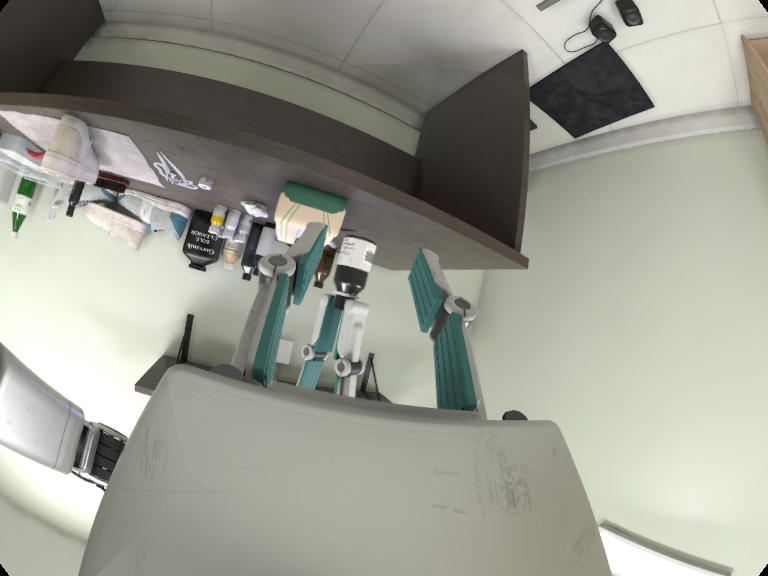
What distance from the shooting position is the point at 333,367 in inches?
40.16

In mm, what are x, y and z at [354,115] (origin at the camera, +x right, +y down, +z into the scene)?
(-119, -698, 1004)

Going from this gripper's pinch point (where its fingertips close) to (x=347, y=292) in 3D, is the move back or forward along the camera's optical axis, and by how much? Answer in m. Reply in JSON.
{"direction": "forward", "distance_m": 0.094}

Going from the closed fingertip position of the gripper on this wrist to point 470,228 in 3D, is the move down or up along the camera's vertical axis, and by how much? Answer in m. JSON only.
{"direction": "up", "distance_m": 0.090}

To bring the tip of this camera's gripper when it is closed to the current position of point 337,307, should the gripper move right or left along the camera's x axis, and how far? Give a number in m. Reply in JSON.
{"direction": "left", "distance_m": 0.035}

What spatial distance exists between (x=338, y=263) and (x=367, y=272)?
0.029 meters

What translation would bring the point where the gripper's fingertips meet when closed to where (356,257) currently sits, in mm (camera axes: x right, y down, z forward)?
(-16, -14, 90)

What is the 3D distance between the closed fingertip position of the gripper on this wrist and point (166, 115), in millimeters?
358

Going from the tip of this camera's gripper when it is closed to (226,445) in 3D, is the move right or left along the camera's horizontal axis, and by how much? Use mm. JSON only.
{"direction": "left", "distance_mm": 17}

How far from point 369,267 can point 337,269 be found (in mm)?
31

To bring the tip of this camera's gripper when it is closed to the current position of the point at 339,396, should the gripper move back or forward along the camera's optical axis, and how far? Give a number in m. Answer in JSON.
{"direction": "back", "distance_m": 0.112}

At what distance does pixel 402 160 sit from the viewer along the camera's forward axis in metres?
1.010

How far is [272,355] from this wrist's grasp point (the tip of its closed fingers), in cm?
9.6

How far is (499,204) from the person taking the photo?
24.76 inches

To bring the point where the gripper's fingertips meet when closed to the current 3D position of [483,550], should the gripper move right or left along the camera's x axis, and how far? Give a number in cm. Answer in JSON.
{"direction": "right", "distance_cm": 2.6}

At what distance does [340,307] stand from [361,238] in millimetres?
68

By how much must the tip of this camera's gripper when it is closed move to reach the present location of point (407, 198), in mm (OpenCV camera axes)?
(45, -121, 244)

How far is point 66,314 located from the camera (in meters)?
0.543

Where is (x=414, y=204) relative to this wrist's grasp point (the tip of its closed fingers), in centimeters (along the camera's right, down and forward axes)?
(5.6, -11.4, 25.0)

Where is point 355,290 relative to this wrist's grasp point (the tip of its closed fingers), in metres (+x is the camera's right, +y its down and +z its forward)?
(-0.018, 0.016, 0.095)
